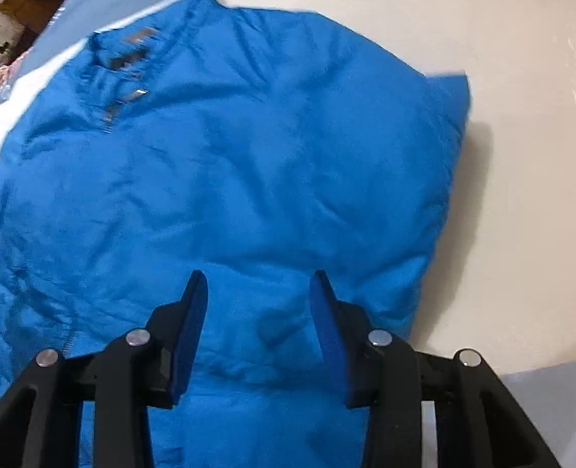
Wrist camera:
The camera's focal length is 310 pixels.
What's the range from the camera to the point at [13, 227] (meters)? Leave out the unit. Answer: 0.243
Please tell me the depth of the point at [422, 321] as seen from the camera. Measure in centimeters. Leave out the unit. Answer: 15.4
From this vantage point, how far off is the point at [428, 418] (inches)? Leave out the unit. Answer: 5.6
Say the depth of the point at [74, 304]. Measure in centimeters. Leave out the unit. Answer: 19.7
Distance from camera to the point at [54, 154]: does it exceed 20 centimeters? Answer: yes
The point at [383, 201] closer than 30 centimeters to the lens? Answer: yes
